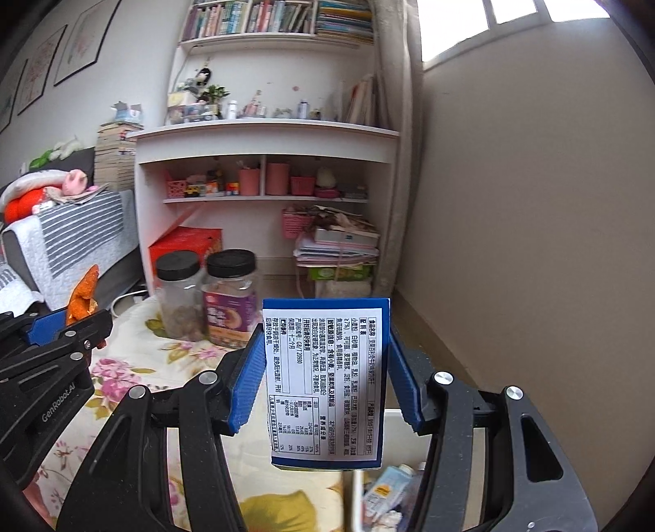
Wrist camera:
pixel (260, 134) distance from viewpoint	75.2cm
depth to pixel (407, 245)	105.6cm
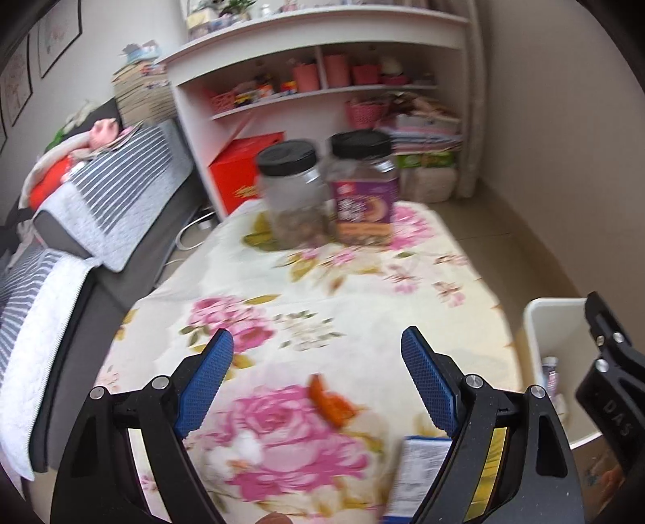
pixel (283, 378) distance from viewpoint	26.5cm
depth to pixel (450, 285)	31.3cm
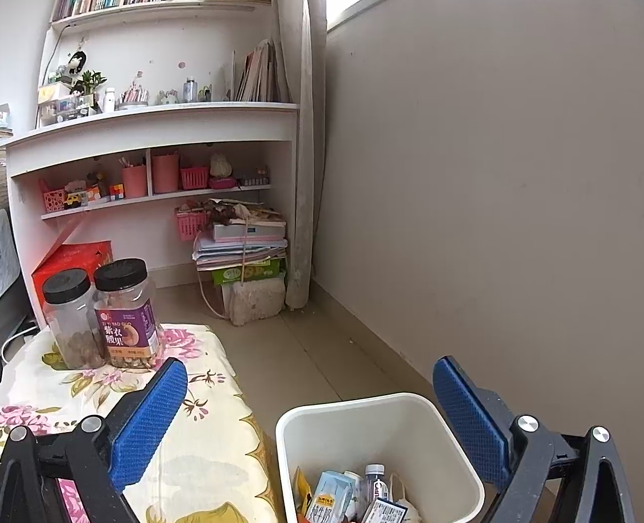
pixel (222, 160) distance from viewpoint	106.6cm
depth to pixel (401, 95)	66.2cm
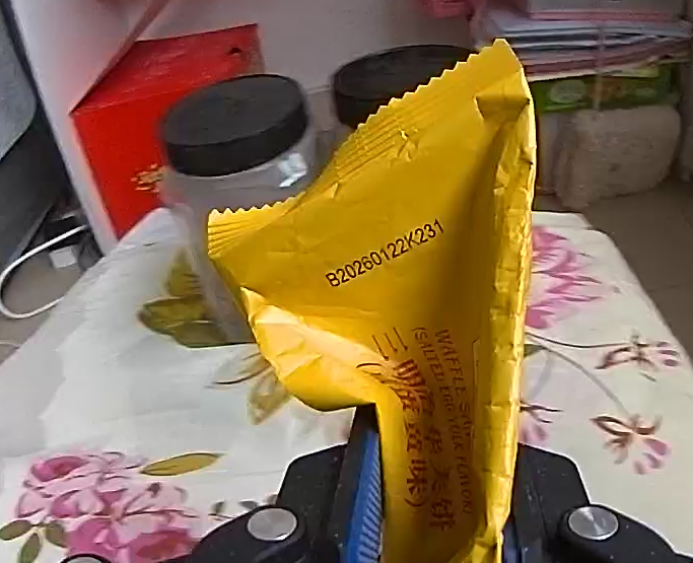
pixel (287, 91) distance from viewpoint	37.4cm
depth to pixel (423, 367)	10.6cm
